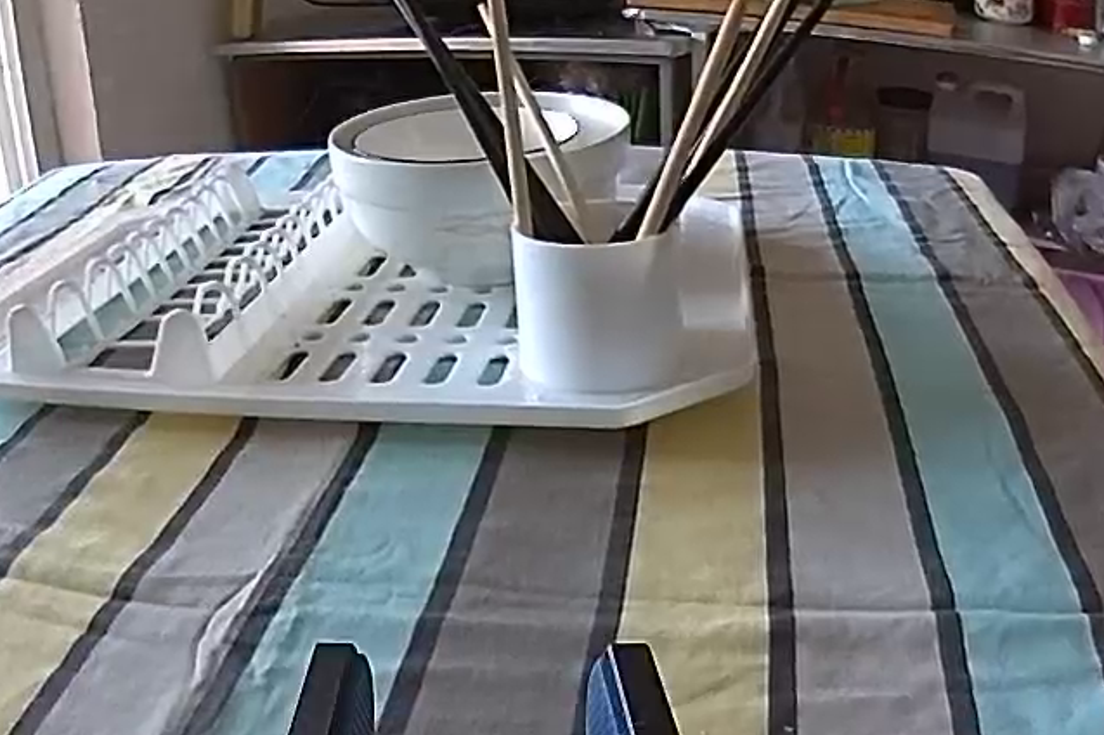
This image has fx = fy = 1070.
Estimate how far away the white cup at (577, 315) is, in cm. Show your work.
Physical span ≈ 6.4 cm
Edge pixels: (518, 316), (682, 314)
Apparent span = √((682 - 518)² + (316 - 314)²) = 164 px
Depth = focal length × physical span / apparent span = 1070 × 6.4 / 164 = 41.8 cm
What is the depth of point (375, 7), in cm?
173.6
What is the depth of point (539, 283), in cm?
40.6
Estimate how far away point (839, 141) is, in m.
1.608
